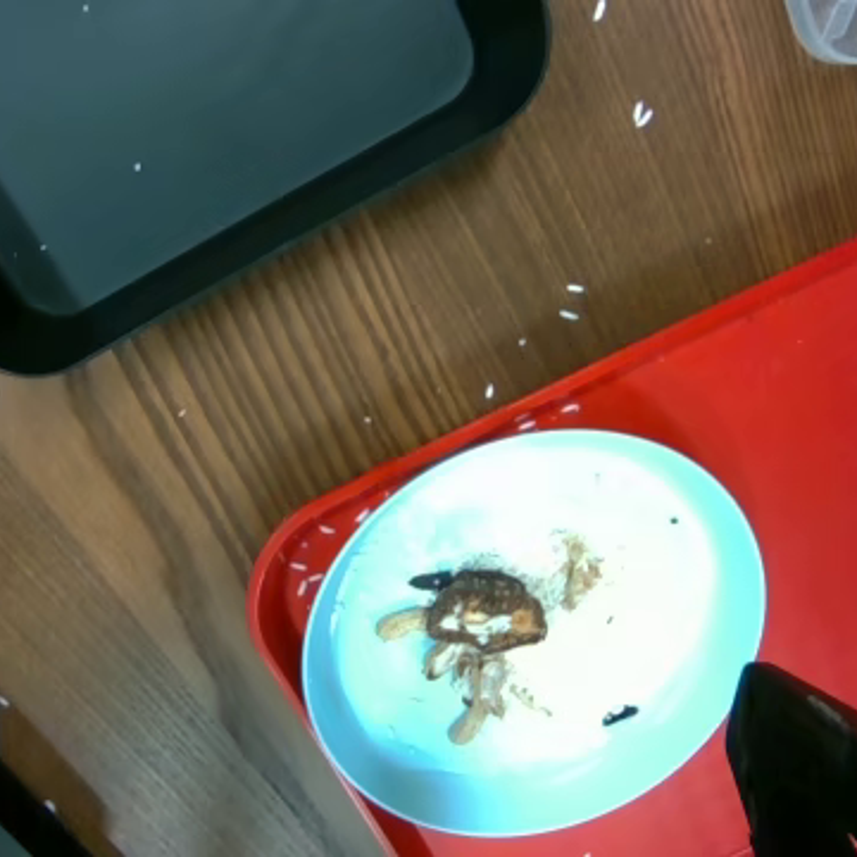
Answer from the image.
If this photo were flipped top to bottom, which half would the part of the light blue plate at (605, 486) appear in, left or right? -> right
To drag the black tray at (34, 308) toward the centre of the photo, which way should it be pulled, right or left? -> right
